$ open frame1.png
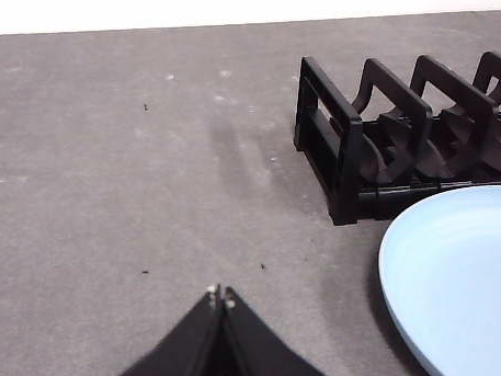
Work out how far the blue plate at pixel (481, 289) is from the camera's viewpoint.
30 centimetres
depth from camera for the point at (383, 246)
29 centimetres
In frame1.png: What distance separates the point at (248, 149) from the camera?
43 centimetres
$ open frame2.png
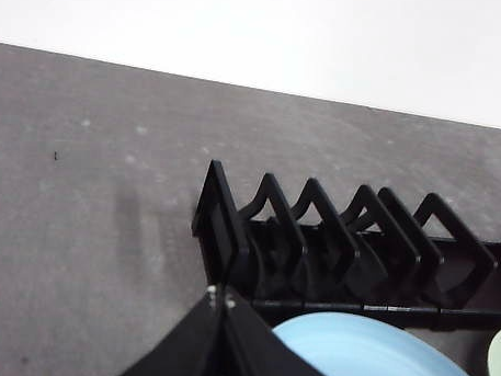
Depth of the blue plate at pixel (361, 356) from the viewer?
39 centimetres
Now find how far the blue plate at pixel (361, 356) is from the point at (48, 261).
26 centimetres
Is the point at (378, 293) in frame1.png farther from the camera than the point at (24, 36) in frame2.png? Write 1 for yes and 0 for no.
0
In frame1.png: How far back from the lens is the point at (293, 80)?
56 centimetres
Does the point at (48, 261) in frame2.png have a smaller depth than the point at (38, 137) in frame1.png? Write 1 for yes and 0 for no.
1
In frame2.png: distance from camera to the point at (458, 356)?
44 centimetres
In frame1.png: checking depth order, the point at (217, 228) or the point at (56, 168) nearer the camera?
The point at (217, 228)
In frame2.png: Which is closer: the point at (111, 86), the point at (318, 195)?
The point at (318, 195)
